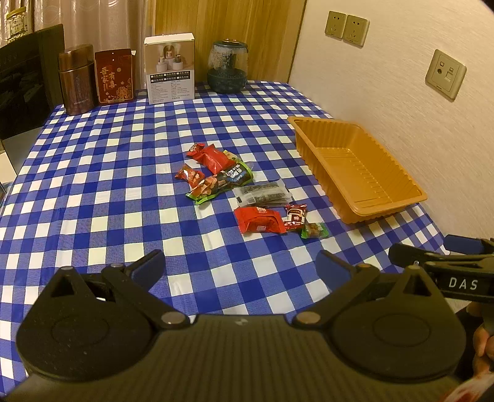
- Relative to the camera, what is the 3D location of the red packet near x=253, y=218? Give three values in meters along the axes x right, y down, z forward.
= (0.017, 0.032, 0.316)
